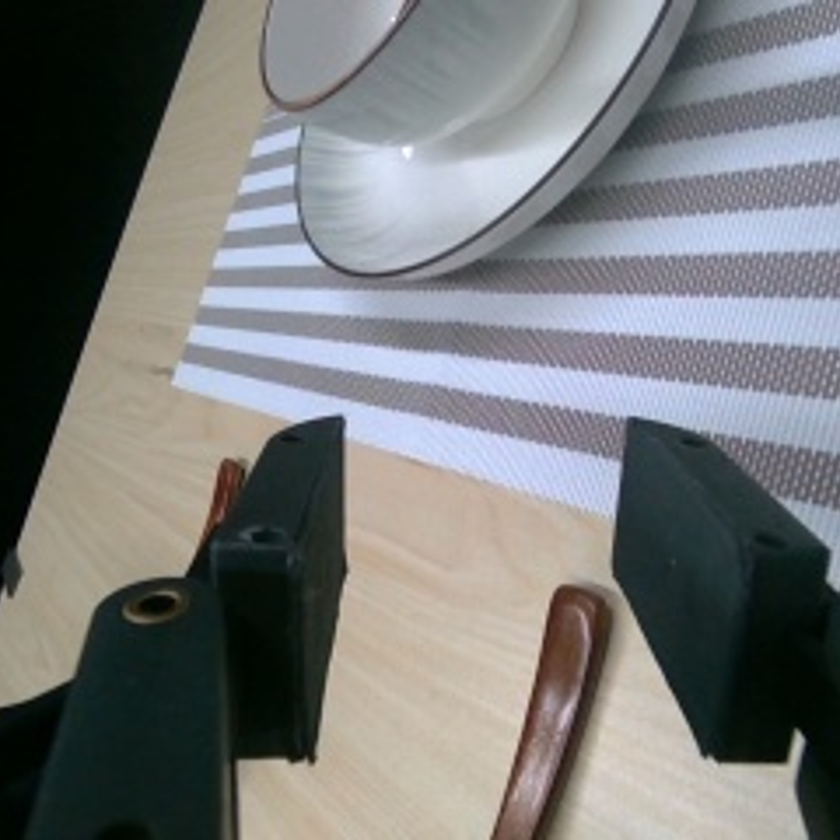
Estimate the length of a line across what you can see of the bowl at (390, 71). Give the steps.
Physical size ≈ 9.1 cm
Edges: (260, 73), (544, 73)
Size in the image = 544 − 260 = 284 px
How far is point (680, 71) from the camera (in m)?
0.21
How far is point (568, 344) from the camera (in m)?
0.22
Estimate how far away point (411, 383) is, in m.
0.27
